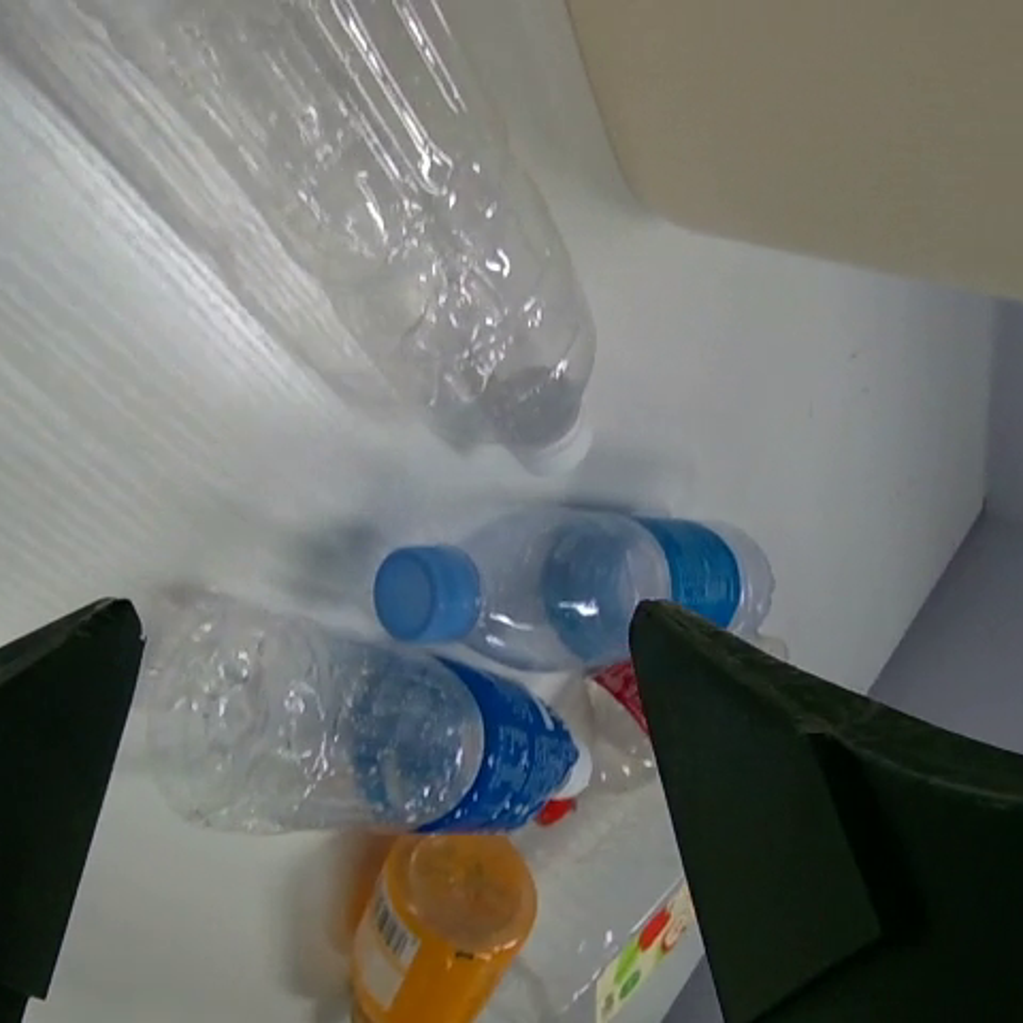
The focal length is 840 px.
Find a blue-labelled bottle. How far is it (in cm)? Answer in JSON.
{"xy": [540, 591], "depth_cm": 29.7}
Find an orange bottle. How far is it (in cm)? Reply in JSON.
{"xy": [448, 915], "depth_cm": 32.0}
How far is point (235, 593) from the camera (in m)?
0.262
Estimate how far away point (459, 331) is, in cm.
28.1
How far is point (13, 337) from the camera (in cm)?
19.3
